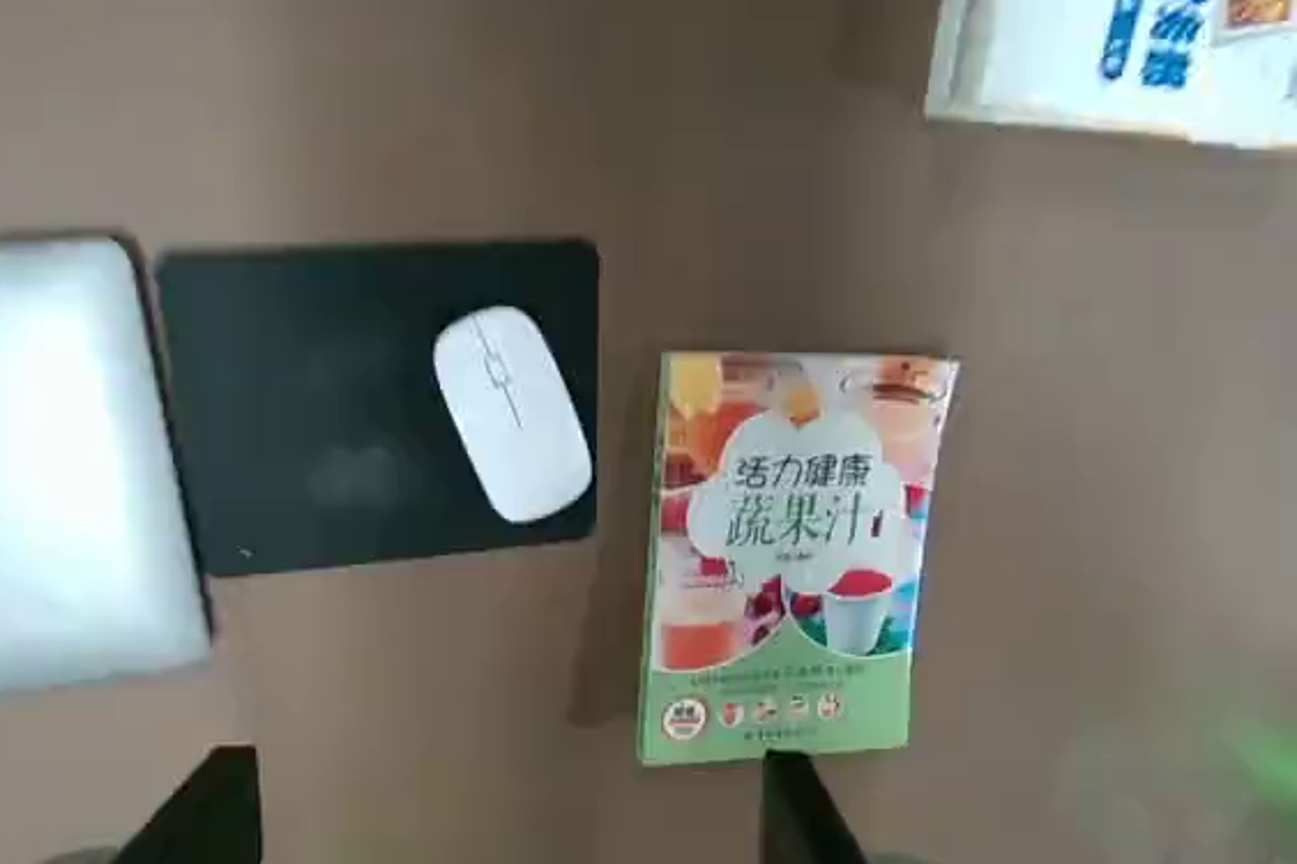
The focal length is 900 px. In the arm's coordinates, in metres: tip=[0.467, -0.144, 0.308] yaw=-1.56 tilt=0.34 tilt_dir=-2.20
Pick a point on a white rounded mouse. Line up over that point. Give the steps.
White rounded mouse: pixel (505, 395)
Where the gripper would land: (382, 385)
Offset right in the picture ≈ 0.057 m
Offset up in the picture ≈ -0.005 m
Picture right, in the arm's axes = (cos(yaw), sin(yaw)) = (cos(-1.56), sin(-1.56)) = (0.011, -1.000)
Picture up, in the arm's axes = (-sin(yaw), cos(yaw)) = (1.000, 0.011)
Move = offset right * picture right + offset up * picture up = 0.057 * (0.011, -1.000) + (-0.005) * (1.000, 0.011) = (-0.004, -0.057) m
New position = tip + move = (0.467, -0.144) + (-0.004, -0.057) = (0.463, -0.201) m
Length of the move = sqrt((-0.004)^2 + (-0.057)^2) = 0.057 m
Lined up before moving (within 0.02 m)? 0.057 >= 0.02, so no
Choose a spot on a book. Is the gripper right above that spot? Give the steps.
Book: pixel (793, 475)
Where the gripper would land: (382, 385)
Offset right in the picture ≈ 0.223 m
Offset up in the picture ≈ -0.066 m
Picture right, in the arm's axes = (cos(yaw), sin(yaw)) = (cos(-1.56), sin(-1.56)) = (0.011, -1.000)
Picture up, in the arm's axes = (-sin(yaw), cos(yaw)) = (1.000, 0.011)
Move = offset right * picture right + offset up * picture up = 0.223 * (0.011, -1.000) + (-0.066) * (1.000, 0.011) = (-0.064, -0.224) m
New position = tip + move = (0.467, -0.144) + (-0.064, -0.224) = (0.403, -0.368) m
Length of the move = sqrt((-0.064)^2 + (-0.224)^2) = 0.233 m
Lined up (within 0.02 m)? 0.233 >= 0.02, so no
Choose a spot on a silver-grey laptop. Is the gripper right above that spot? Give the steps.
Silver-grey laptop: pixel (10, 549)
Where the gripper would land: (382, 385)
Offset right in the picture ≈ -0.177 m
Offset up in the picture ≈ -0.064 m
Picture right, in the arm's axes = (cos(yaw), sin(yaw)) = (cos(-1.56), sin(-1.56)) = (0.011, -1.000)
Picture up, in the arm's axes = (-sin(yaw), cos(yaw)) = (1.000, 0.011)
Move = offset right * picture right + offset up * picture up = -0.177 * (0.011, -1.000) + (-0.064) * (1.000, 0.011) = (-0.066, 0.176) m
New position = tip + move = (0.467, -0.144) + (-0.066, 0.176) = (0.401, 0.032) m
Length of the move = sqrt((-0.066)^2 + 0.176^2) = 0.188 m
Lined up (within 0.02 m)? 0.188 >= 0.02, so no
